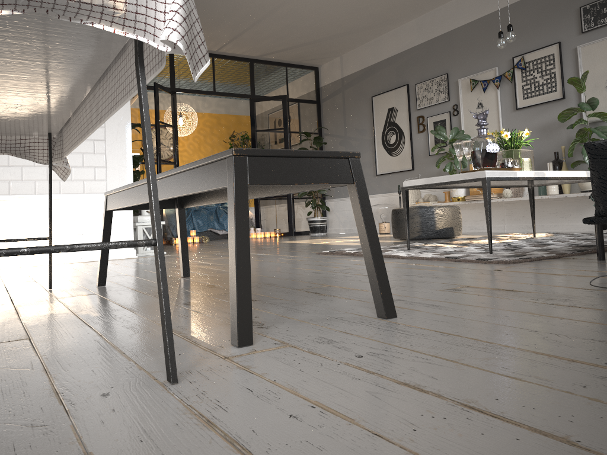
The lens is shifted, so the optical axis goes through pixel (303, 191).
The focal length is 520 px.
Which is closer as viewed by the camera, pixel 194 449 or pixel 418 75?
pixel 194 449

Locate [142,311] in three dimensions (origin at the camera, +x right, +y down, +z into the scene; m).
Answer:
(-0.53, 0.40, 1.74)

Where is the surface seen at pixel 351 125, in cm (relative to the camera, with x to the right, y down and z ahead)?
(80, -110, 865)

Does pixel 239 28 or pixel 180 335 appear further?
pixel 239 28

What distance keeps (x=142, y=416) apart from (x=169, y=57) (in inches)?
309

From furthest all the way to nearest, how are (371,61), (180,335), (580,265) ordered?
(371,61) > (580,265) > (180,335)

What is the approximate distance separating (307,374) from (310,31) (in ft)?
23.7

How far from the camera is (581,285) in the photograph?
1.79 metres

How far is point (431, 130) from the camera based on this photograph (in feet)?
21.4

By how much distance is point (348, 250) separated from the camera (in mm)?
3840

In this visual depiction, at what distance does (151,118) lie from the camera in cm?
782

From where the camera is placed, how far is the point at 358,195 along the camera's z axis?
1429mm

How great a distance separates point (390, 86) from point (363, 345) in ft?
23.2

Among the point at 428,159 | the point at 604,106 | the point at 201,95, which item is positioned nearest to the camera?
the point at 604,106

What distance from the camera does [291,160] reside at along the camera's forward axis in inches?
53.0

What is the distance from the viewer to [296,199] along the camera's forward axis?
903cm

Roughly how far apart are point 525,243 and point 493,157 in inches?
34.9

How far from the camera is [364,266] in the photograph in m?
2.89

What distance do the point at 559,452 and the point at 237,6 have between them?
6.68 m

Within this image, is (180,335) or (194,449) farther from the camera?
(180,335)

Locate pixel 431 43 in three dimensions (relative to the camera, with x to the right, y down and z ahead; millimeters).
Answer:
(1731, -2009, 7107)

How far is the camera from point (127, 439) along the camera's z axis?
2.26 feet

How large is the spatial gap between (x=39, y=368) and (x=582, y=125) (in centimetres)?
555
